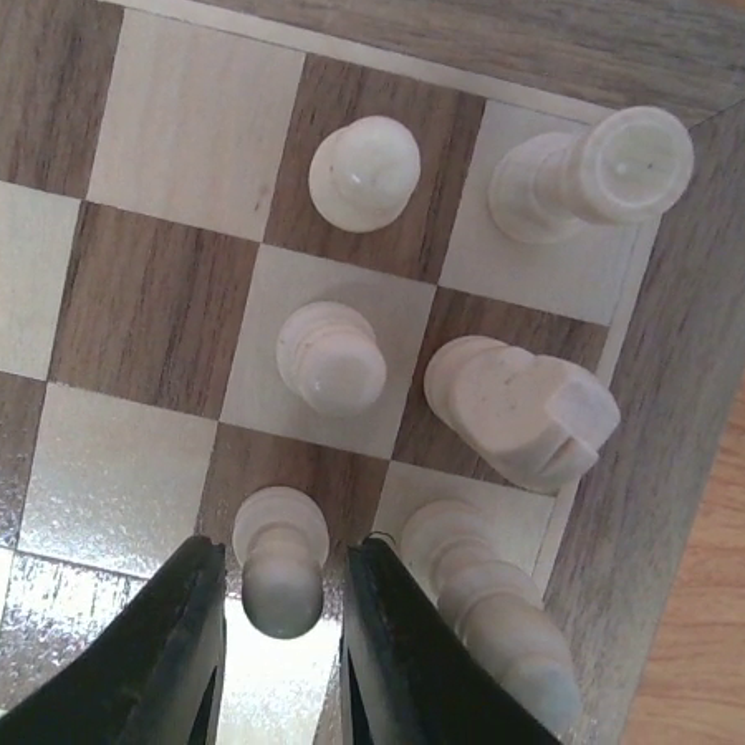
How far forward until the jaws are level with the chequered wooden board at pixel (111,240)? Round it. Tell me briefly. 3 centimeters ahead.
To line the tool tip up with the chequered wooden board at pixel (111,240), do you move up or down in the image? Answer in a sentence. Move up in the image.
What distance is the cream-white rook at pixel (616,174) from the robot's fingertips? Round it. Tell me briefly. approx 7 centimeters
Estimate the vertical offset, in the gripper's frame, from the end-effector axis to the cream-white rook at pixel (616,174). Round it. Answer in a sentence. Move 6 centimeters up.
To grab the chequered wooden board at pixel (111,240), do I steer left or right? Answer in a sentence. Pretty sure it's left.
